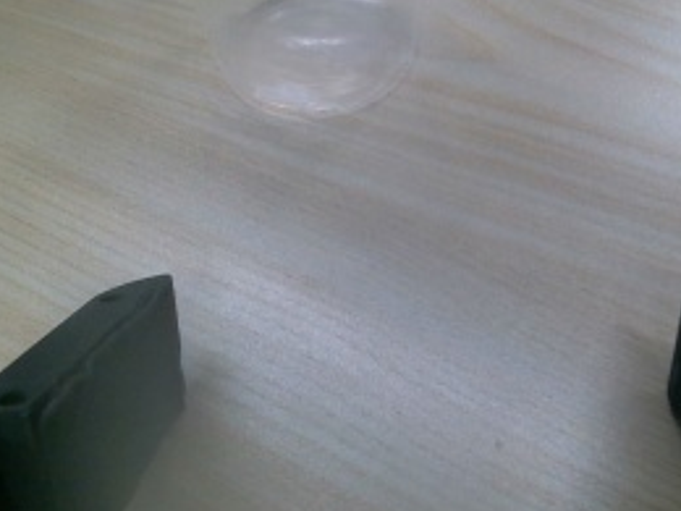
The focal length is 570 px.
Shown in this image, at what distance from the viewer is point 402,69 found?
143mm

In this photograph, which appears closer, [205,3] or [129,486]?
[129,486]

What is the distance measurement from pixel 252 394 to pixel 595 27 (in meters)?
0.127

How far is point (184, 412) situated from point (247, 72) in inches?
3.35

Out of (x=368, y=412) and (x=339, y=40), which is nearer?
(x=368, y=412)

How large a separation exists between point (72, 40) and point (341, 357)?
11.3 centimetres

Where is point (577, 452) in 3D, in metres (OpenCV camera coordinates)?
(0.042, 0.035, 0.097)

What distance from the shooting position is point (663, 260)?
0.374ft

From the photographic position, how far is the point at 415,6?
15.5 cm

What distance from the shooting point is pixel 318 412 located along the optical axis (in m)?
0.103

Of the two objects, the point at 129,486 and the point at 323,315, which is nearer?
the point at 129,486

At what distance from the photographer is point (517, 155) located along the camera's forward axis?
12.9 cm

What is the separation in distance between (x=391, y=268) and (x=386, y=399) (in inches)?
1.07

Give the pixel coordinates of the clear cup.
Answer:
(323, 45)

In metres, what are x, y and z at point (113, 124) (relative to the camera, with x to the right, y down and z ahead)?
(-0.053, -0.031, 0.139)

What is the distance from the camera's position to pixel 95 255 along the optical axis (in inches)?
4.79

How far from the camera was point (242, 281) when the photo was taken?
0.117 meters

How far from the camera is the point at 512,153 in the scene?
0.424ft
